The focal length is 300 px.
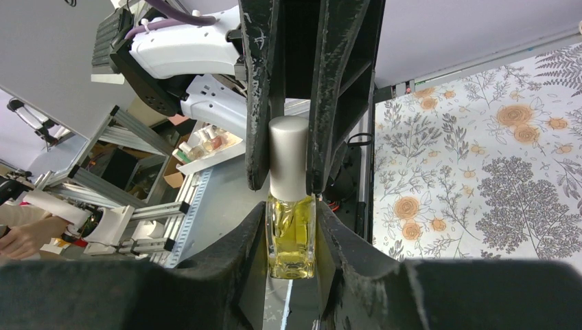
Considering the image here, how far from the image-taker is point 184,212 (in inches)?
31.76

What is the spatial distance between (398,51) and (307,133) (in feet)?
2.04

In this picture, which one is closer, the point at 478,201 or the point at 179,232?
the point at 478,201

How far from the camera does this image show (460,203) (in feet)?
1.42

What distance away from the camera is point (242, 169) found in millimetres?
781

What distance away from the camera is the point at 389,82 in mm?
708

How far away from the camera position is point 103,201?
189.8 centimetres

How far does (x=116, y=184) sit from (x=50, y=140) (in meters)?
0.73

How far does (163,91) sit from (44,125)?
2836 mm

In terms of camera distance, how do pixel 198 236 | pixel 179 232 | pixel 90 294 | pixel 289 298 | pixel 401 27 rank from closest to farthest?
pixel 90 294 < pixel 289 298 < pixel 401 27 < pixel 198 236 < pixel 179 232

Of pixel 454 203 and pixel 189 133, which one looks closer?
pixel 454 203

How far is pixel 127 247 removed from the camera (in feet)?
2.75

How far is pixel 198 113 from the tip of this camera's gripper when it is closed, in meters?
0.34

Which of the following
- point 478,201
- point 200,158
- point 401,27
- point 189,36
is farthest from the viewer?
point 200,158

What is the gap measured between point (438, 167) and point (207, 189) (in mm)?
587

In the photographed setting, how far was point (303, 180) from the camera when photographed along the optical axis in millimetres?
115

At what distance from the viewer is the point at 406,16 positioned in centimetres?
57.2

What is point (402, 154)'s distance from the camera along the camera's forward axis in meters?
0.54

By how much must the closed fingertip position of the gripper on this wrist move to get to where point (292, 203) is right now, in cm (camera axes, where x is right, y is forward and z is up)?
(0.0, -3.3, 0.4)

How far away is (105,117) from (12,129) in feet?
3.84

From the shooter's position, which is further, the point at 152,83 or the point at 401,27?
the point at 401,27

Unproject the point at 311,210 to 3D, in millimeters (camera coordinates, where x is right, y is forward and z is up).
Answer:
(7, 119, -17)

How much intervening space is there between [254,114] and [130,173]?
9.375ft

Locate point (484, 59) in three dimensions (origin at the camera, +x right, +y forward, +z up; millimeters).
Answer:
(371, 572, 212)

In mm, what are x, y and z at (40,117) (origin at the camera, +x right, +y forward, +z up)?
(-2132, 2465, 423)

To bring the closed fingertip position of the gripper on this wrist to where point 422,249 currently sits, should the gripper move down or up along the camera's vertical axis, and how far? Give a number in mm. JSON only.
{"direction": "down", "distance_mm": 99}

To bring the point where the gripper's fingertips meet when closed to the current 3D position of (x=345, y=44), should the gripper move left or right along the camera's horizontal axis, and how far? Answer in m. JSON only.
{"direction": "right", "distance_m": 0.019}
